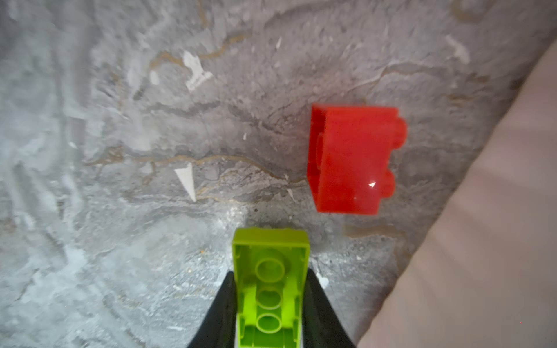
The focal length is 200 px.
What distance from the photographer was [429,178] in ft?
0.287

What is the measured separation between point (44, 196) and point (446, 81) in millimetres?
208

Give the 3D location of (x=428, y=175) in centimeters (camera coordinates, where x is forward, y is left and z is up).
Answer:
(8.7, -7.4, -0.2)

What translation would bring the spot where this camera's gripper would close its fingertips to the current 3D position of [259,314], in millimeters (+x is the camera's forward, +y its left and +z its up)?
(3, 2, -17)

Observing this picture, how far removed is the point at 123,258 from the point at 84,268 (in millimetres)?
33

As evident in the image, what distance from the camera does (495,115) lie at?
7.7cm

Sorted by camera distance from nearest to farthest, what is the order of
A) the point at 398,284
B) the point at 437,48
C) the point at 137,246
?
the point at 437,48 → the point at 398,284 → the point at 137,246

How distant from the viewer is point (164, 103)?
0.292 feet

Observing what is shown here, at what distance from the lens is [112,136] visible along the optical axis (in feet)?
0.317

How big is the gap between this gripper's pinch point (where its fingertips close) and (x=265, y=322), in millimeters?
23

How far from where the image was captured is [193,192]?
10.2 centimetres

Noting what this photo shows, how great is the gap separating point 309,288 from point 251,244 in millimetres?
28

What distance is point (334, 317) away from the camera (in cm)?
6.4

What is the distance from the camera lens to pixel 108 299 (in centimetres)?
13.8

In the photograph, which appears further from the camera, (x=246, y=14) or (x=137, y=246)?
(x=137, y=246)

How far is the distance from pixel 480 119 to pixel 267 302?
4.59 inches

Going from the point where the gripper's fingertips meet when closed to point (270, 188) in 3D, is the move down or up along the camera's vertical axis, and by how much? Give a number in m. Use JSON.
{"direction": "up", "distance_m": 0.042}

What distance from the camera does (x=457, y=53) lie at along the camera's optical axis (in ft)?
0.237

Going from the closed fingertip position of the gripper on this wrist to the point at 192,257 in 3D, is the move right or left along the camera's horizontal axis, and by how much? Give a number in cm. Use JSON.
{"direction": "left", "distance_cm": 4.3}

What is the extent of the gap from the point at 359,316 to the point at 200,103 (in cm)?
14.5

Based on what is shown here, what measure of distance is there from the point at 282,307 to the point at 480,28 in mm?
134

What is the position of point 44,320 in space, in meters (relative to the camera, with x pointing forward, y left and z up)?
(0.154, 0.176, -0.112)

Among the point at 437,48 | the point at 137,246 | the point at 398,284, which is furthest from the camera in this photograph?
the point at 137,246

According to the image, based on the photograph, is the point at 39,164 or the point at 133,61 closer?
the point at 133,61

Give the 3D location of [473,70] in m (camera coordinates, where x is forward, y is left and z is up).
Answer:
(0.073, -0.079, 0.035)

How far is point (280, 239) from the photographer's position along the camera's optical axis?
84 mm

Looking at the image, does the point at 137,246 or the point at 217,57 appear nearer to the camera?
the point at 217,57
